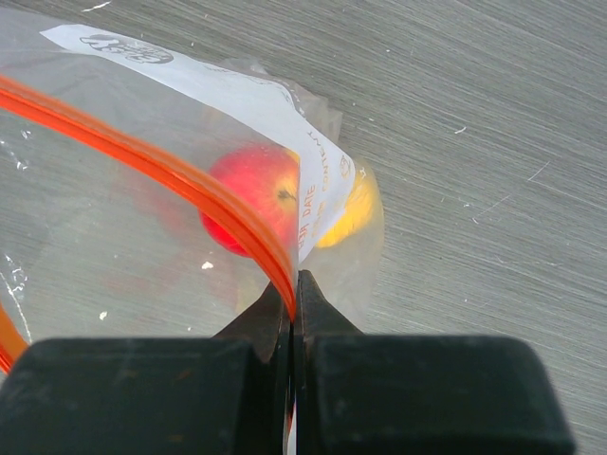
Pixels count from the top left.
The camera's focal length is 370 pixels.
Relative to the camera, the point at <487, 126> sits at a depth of 14 inches.
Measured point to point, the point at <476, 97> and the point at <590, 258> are 8 inches apart.
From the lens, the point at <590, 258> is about 15 inches away.
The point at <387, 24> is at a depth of 13 inches.
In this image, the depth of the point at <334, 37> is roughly 13 inches.
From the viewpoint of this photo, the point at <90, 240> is 13 inches away.
